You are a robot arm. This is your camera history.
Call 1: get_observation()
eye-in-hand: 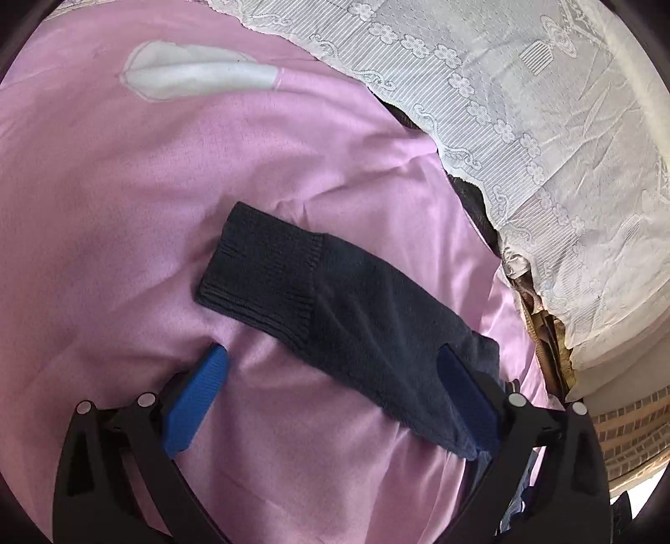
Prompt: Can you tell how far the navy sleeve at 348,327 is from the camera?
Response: roughly 133 mm

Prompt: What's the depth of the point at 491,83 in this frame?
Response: roughly 295 mm

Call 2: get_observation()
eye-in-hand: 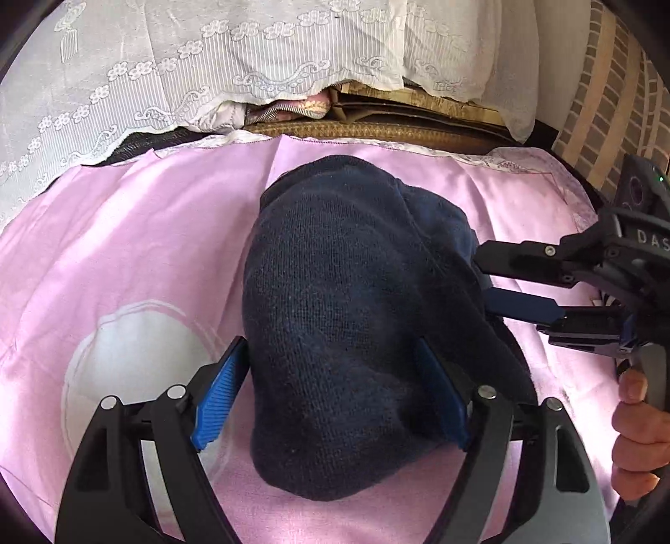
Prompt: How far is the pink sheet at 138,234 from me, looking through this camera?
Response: roughly 221 mm

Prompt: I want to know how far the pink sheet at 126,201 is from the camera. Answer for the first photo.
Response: roughly 84 mm

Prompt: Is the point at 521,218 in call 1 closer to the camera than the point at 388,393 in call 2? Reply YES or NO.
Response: NO

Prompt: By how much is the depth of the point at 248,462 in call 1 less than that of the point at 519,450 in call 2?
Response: 21 mm

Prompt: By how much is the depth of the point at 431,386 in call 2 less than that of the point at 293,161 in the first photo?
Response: 81 mm

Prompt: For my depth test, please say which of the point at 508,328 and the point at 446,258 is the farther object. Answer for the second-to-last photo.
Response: the point at 508,328

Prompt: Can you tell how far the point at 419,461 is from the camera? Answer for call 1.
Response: roughly 139 mm

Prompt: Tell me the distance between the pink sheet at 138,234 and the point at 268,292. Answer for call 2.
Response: roughly 219 mm

